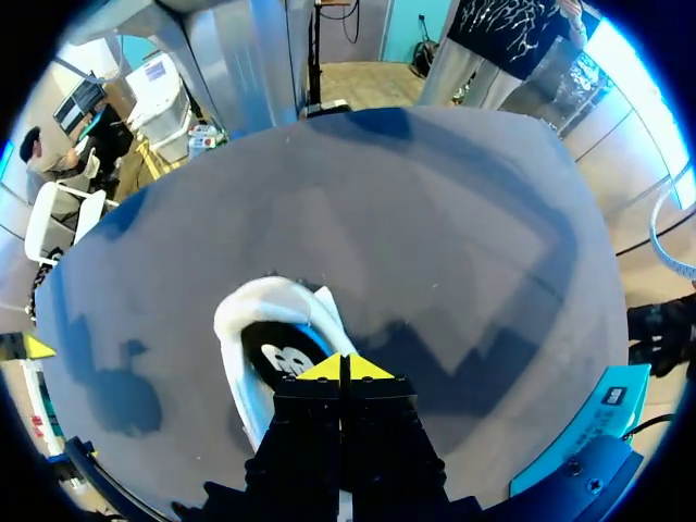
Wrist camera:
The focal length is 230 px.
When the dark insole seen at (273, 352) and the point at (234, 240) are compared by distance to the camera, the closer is the dark insole seen at (273, 352).
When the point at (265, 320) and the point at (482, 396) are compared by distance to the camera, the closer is the point at (265, 320).
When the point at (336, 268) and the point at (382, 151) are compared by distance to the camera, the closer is the point at (336, 268).
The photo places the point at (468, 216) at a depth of 26 centimetres.
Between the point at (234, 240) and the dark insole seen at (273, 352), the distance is 15 centimetres.
